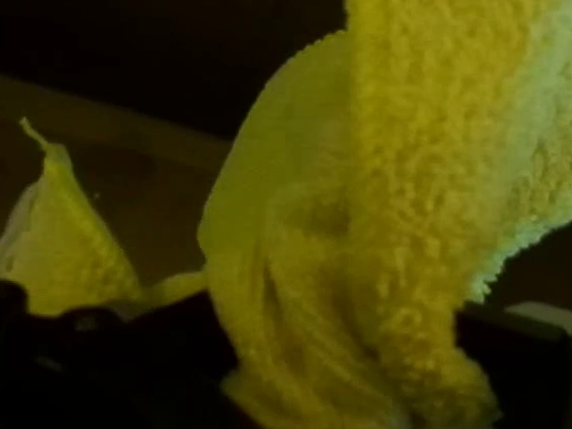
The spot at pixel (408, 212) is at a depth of 12.8 cm.
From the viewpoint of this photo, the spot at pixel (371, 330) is 12.5 cm away.
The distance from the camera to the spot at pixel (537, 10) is 12.9 cm.
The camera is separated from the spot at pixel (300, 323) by 12.5 cm.
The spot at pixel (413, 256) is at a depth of 12.7 cm.
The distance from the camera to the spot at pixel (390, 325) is 12.4 cm.
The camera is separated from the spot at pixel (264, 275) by 13.6 cm.
